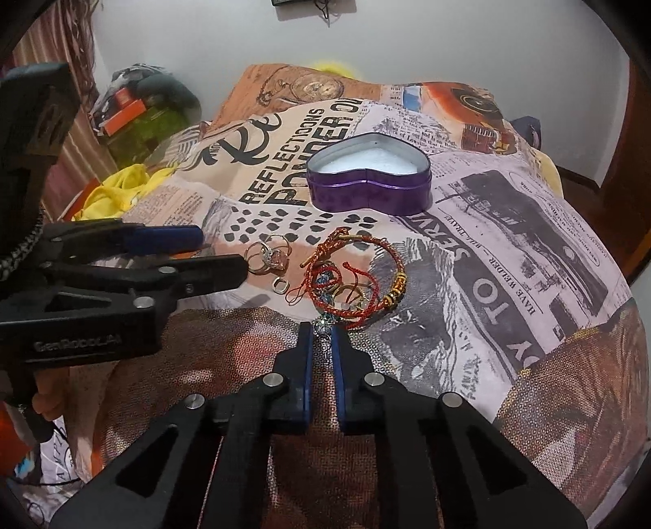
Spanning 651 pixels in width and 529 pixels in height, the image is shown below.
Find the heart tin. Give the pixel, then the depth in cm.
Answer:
[368, 180], 17.3 cm

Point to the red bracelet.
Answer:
(357, 280)

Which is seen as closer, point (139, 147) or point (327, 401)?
point (327, 401)

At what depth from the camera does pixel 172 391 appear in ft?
0.34

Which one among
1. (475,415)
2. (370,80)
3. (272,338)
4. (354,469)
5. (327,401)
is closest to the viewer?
(475,415)

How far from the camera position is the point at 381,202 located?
0.18 m

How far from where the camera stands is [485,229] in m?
0.15

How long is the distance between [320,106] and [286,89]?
0.24m

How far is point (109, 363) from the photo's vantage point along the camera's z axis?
105 millimetres

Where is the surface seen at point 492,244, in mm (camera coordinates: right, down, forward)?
(118, -16, 138)

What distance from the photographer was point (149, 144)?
3.396 feet

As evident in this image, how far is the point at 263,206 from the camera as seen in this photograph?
218 millimetres

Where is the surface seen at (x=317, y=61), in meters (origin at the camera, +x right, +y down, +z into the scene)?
(0.008, -1.120, 1.014)

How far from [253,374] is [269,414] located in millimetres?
51

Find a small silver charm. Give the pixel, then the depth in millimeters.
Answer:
(324, 325), 130 millimeters

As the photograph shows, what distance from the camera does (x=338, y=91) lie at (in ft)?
1.60

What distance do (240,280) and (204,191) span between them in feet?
0.45

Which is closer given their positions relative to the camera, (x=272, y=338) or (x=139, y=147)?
(x=272, y=338)

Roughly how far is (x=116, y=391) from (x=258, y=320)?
99mm

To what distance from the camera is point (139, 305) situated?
6.3 centimetres
